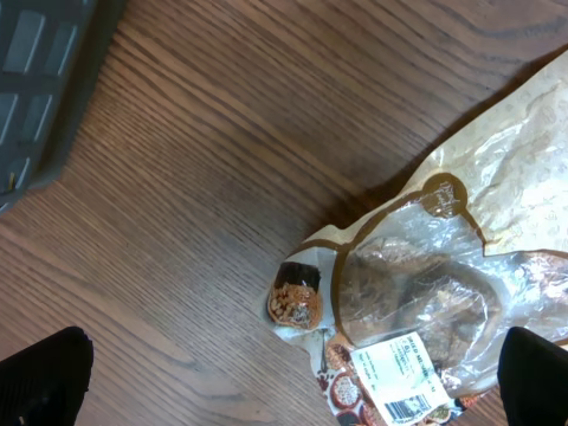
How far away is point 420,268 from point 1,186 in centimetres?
21.9

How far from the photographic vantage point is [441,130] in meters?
0.20

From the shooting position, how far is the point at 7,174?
0.642 ft

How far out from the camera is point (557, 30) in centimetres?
18.1

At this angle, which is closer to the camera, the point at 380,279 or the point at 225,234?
the point at 380,279

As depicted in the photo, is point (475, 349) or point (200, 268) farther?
point (200, 268)

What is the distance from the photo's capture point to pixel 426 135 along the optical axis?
0.20m

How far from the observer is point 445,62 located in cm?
19.5

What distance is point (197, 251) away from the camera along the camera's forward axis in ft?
0.81

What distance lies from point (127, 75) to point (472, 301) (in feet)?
0.77

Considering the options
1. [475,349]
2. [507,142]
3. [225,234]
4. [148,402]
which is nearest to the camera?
[507,142]

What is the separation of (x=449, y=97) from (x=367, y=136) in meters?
0.05

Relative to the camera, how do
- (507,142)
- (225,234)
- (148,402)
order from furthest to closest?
(148,402) > (225,234) > (507,142)

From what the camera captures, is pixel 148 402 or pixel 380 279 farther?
pixel 148 402

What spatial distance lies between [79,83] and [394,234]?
196mm

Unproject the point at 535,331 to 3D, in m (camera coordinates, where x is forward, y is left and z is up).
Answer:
(0.192, -0.128, -0.061)

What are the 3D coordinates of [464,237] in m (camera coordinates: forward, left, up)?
(0.191, -0.091, -0.012)

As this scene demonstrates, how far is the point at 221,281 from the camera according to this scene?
0.814ft

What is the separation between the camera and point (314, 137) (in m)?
0.22

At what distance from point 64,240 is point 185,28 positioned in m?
0.17

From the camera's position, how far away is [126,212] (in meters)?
0.25

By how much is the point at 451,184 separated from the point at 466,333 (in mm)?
78

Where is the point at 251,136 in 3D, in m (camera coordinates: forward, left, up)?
(0.224, 0.019, 0.044)
